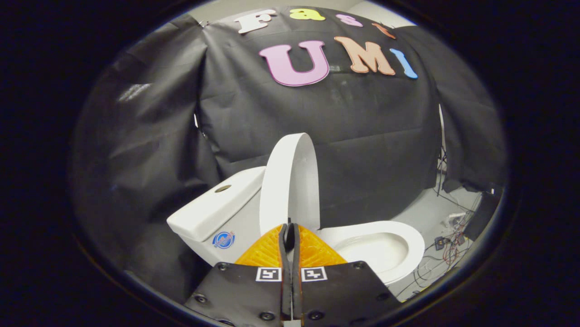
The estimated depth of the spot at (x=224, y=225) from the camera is 0.223 m.
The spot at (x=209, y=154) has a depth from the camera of 0.527 m.
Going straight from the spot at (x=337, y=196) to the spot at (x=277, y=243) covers 0.662 m.
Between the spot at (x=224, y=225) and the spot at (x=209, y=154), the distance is 0.416 m.
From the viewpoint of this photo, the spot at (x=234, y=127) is 0.589 m away.
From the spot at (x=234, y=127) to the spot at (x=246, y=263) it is 0.628 m.
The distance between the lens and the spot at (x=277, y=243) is 0.100 m.
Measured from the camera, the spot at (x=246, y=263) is 0.074 m away.
